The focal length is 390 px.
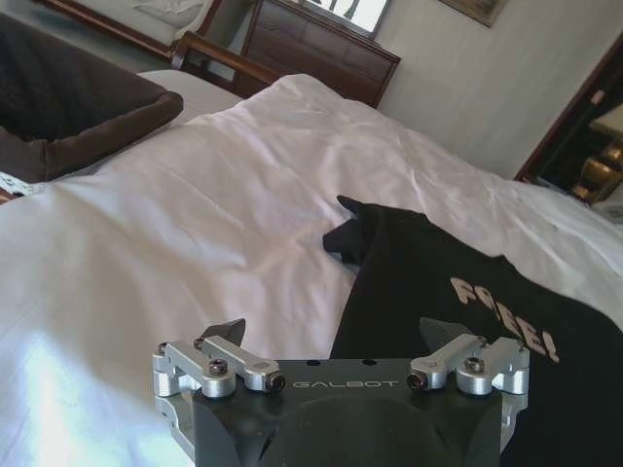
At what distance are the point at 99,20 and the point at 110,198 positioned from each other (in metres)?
3.001

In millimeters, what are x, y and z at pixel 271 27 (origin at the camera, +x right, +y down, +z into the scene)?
(-306, -1549, 2808)

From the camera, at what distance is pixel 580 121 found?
318.9cm

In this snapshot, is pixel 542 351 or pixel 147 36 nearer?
pixel 542 351

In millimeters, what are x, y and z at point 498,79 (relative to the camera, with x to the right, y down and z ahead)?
(1583, -1356, 3248)

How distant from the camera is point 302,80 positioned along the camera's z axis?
1.423 metres

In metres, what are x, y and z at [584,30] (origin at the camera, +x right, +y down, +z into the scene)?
(2.164, -1.657, 3.041)

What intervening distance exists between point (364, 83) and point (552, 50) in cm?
161.4

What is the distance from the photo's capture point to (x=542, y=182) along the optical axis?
7.697 feet

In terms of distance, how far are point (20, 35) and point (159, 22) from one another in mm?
2514

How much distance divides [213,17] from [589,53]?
2969mm

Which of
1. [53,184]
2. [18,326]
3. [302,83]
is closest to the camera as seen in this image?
[18,326]

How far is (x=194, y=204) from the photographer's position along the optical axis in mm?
381

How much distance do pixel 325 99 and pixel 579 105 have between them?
9.546 ft

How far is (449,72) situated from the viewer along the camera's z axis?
10.698 ft

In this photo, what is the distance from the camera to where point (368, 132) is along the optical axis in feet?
3.709

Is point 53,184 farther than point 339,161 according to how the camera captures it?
No

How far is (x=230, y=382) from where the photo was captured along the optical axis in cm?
11.9

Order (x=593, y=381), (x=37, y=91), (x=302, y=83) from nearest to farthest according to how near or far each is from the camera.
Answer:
(x=593, y=381), (x=37, y=91), (x=302, y=83)

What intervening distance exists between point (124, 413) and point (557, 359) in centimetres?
48.9

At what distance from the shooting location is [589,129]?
319.1 centimetres

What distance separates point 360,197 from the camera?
2.206 ft

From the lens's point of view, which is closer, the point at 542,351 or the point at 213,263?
the point at 213,263
